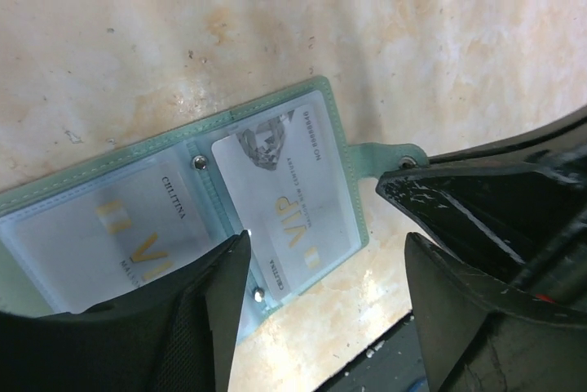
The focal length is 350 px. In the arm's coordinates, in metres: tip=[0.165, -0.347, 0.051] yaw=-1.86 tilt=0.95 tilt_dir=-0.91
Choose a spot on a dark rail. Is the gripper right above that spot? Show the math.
Dark rail: pixel (382, 359)
Going straight down, the gripper lands at: (280, 226)
Offset right in the image ≈ 0.087 m
Offset up in the image ≈ -0.113 m
Image right, in the arm's axes = (cos(yaw), sin(yaw)) = (cos(-1.86), sin(-1.86)) = (-0.285, -0.958)
Image up, in the arm's axes = (-sin(yaw), cos(yaw)) = (0.958, -0.285)
Move = offset right · image right + offset up · image up = 0.087 · (-0.285, -0.958) + (-0.113) · (0.958, -0.285) = (-0.133, -0.051) m
Target = tip + move = (0.165, -0.347) + (-0.133, -0.051) = (0.032, -0.398) m
Length of the move = √((-0.133)² + (-0.051)²) = 0.142 m
Lined up (within 0.02 m)? 0.142 ≥ 0.02, so no
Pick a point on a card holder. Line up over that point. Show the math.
Card holder: pixel (23, 208)
Going straight down, the gripper lands at: (280, 226)
Offset right in the image ≈ -0.097 m
Offset up in the image ≈ 0.019 m
Image right, in the arm's axes = (cos(yaw), sin(yaw)) = (cos(-1.86), sin(-1.86)) = (-0.285, -0.958)
Image up, in the arm's axes = (-sin(yaw), cos(yaw)) = (0.958, -0.285)
Move = offset right · image right + offset up · image up = -0.097 · (-0.285, -0.958) + 0.019 · (0.958, -0.285) = (0.046, 0.088) m
Target = tip + move = (0.165, -0.347) + (0.046, 0.088) = (0.211, -0.259) m
Length of the move = √(0.046² + 0.088²) = 0.099 m
Lined up before moving (within 0.02 m)? 0.099 ≥ 0.02, so no
